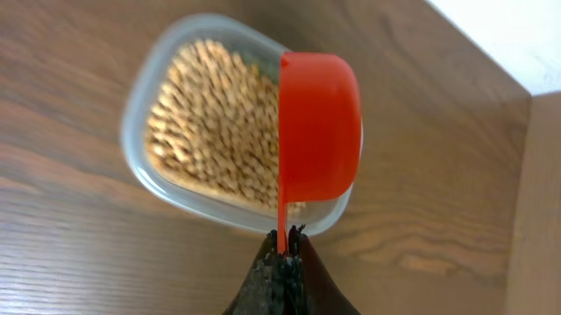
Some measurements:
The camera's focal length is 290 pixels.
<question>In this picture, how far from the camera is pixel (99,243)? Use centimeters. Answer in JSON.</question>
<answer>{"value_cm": 20.5}</answer>
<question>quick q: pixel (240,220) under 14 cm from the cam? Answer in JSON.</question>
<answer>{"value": false}</answer>
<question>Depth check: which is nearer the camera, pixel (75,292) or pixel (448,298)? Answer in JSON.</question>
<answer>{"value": "pixel (75,292)"}</answer>
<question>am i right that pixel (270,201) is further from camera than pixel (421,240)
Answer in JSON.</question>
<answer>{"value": false}</answer>
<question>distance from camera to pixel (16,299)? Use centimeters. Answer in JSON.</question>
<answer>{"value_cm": 18.3}</answer>
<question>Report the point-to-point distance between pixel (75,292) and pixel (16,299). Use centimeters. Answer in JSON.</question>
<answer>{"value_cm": 3.1}</answer>
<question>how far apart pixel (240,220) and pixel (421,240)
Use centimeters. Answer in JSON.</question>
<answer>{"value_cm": 30.5}</answer>
